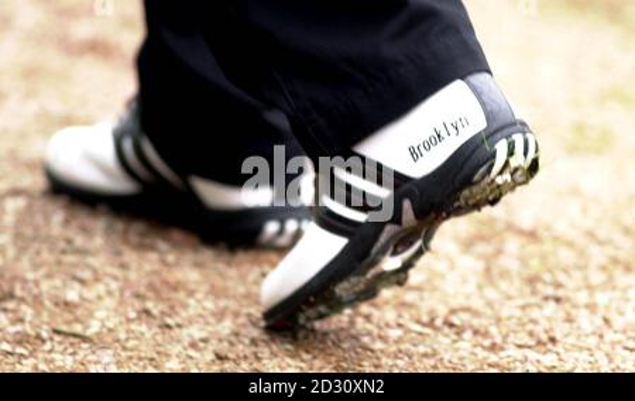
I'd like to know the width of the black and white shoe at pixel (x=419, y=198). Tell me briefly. 0.1 m
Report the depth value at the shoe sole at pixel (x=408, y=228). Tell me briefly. Around 1.3 m.
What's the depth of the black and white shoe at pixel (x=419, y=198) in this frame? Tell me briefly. Maybe 1.2 m.
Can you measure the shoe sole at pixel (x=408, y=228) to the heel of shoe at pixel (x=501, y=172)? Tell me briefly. Best guess: 0.1 m.
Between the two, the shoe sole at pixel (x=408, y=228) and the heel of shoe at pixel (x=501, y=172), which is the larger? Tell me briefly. It'd be the shoe sole.
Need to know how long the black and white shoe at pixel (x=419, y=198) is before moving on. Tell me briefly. 0.3 m or so.
